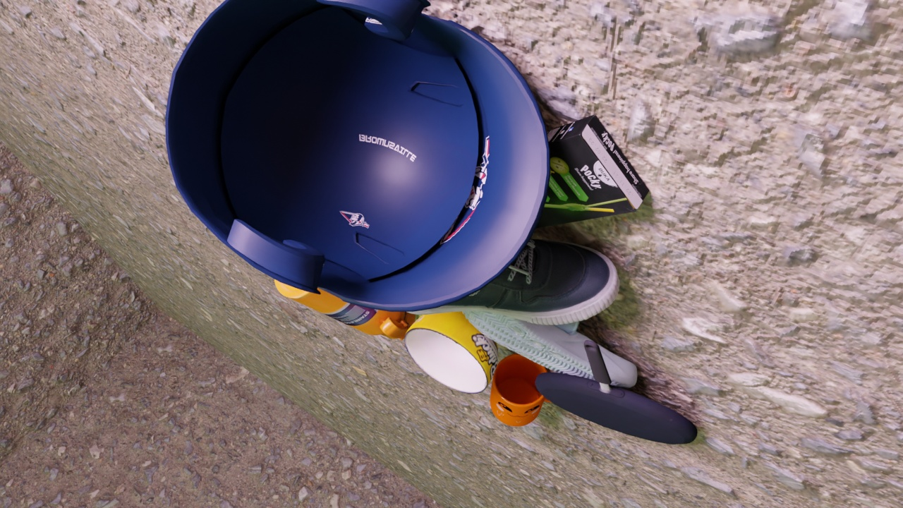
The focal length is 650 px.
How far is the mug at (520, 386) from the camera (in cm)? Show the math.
Opposite edges: (517, 354), (517, 426)
True span parallel to the image plane: about 10.4 cm
Span in the image = 426 - 354 = 72 px
Distance from the camera = focal length * true span / span in the image = 650 * 10.4 / 72 = 93.9 cm
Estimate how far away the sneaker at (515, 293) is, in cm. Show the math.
Opposite edges: (413, 312), (618, 280)
True span parallel to the image plane: about 19.7 cm
Span in the image = sqrt((618 - 413)^2 + (312 - 280)^2) = 207 px
Distance from the camera = focal length * true span / span in the image = 650 * 19.7 / 207 = 61.9 cm
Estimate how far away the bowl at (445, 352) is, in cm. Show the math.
Opposite edges: (417, 318), (488, 384)
True span parallel to the image plane: about 12.0 cm
Span in the image = sqrt((488 - 417)^2 + (384 - 318)^2) = 97 px
Distance from the camera = focal length * true span / span in the image = 650 * 12.0 / 97 = 80.4 cm
